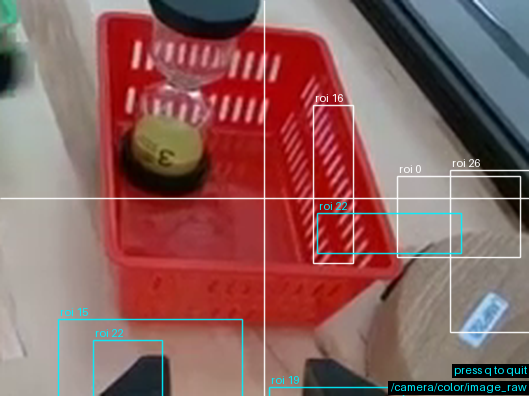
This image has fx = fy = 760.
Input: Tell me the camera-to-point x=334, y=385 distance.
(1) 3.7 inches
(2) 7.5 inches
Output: 1
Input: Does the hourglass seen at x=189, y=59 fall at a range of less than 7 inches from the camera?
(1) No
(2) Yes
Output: 1
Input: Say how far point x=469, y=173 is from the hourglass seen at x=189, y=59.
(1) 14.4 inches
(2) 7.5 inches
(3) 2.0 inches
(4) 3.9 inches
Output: 2
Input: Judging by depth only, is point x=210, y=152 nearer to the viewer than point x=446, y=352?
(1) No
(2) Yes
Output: 1
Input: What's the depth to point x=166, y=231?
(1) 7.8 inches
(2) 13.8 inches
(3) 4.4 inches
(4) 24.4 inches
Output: 2
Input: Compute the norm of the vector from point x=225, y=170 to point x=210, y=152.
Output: 0.5 inches.
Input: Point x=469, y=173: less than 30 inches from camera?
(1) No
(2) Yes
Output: 2
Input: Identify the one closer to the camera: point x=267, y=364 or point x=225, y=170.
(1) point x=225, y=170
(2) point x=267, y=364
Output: 2
